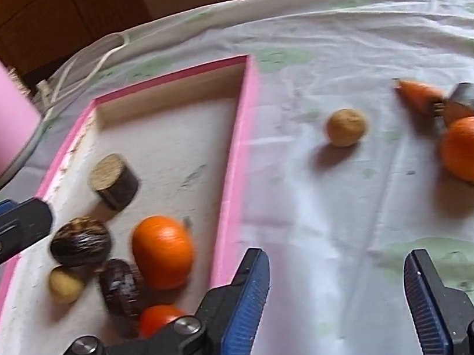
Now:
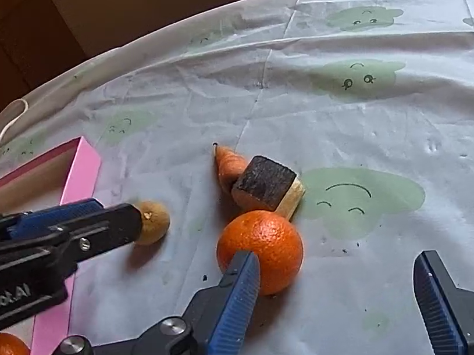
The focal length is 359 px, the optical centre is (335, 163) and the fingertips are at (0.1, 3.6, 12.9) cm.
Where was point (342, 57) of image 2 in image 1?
out of view
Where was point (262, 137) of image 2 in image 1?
[437, 81]
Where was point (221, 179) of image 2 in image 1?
[417, 102]
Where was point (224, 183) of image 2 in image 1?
[422, 103]
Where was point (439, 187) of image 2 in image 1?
out of view
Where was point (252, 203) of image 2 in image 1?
[469, 112]
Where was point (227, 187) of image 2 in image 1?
[425, 107]
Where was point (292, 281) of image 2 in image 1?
out of view
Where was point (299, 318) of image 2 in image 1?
out of view
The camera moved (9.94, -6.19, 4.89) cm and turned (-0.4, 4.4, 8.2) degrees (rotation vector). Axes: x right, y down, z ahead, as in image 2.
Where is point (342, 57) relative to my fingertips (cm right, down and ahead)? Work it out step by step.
In image 1: out of view, so can't triangulate
Depth by eye ≈ 26.6 cm
Right of the camera ≈ 0.6 cm
Down from the camera ≈ -8.1 cm
Offset = (right, down, depth) − fingertips = (0.6, -8.1, 26.6) − (0.1, 3.6, 12.9) = (0.5, -11.7, 13.7) cm
Between the fingers? no
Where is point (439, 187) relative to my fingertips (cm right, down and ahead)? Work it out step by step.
In image 1: out of view, so can't triangulate
Depth by eye ≈ 17.8 cm
Right of the camera ≈ 5.4 cm
Down from the camera ≈ 1.2 cm
Offset = (right, down, depth) − fingertips = (5.4, 1.2, 17.8) − (0.1, 3.6, 12.9) = (5.3, -2.4, 4.9) cm
Between the fingers? no
